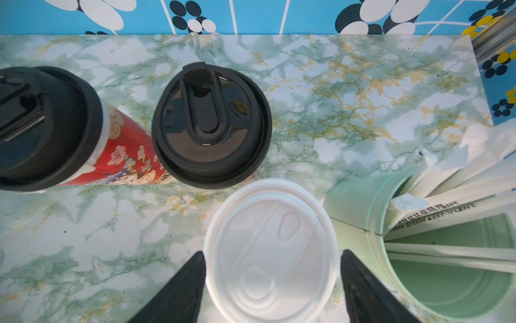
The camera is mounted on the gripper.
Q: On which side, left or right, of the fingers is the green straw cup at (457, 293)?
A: Right.
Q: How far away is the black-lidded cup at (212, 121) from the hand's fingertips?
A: 8.7 cm.
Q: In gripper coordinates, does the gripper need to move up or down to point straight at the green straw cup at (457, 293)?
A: Down.
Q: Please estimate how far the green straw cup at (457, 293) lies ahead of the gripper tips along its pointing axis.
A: 2.5 cm.
